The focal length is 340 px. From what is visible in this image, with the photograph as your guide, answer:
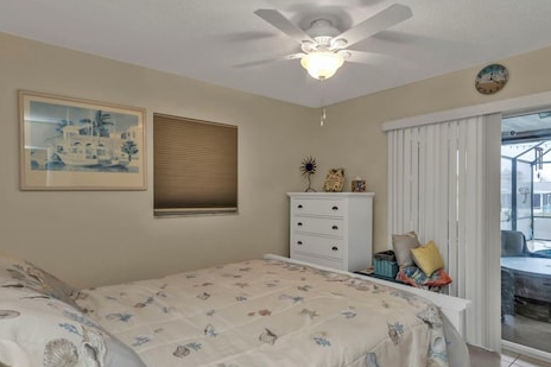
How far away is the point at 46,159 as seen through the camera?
2.65 m

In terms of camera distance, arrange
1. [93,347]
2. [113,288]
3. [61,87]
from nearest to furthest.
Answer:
[93,347], [113,288], [61,87]

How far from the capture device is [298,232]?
12.8 feet

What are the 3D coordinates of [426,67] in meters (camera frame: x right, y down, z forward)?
(1.35, -1.03, 3.03)

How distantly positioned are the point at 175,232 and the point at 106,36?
1.69 m

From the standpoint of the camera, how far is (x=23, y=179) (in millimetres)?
2551

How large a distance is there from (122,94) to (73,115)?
0.44 metres

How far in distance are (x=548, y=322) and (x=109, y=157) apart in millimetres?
3987

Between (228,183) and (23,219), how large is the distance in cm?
175

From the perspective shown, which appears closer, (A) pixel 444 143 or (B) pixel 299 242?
(A) pixel 444 143

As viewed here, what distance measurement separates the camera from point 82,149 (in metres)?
2.79

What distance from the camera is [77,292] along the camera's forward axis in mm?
2000

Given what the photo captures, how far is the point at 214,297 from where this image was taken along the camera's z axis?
76.0 inches

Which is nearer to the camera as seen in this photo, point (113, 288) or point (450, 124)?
point (113, 288)

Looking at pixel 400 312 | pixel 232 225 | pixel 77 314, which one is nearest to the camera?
pixel 77 314

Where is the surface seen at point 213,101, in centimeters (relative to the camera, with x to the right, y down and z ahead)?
(-62, -82, 354)

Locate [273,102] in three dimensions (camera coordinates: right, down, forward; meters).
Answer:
(-0.01, -0.93, 4.03)

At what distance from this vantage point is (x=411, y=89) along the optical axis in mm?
3435

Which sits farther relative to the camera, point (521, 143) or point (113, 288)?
point (521, 143)

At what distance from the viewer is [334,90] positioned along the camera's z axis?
378cm

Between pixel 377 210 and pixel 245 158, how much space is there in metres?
1.58

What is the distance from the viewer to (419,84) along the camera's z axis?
337 cm

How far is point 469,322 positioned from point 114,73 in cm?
377
